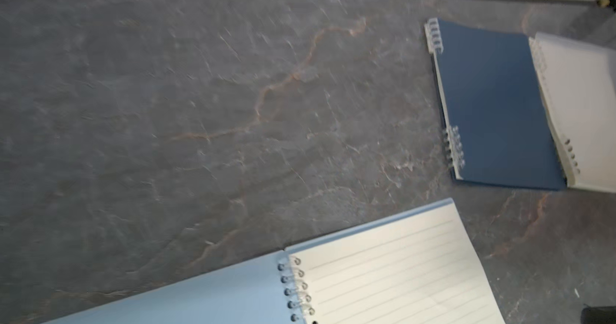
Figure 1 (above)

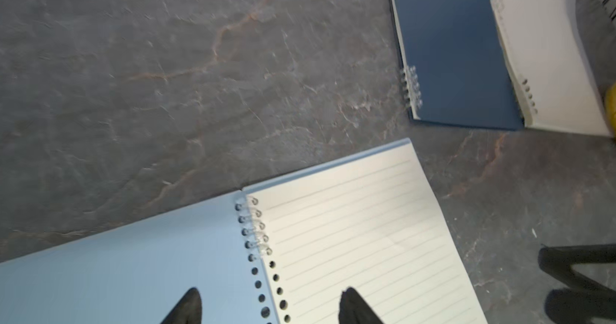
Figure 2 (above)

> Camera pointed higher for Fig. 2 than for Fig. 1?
No.
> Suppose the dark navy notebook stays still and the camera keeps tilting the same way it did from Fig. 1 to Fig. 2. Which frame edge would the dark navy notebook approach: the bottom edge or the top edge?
The top edge.
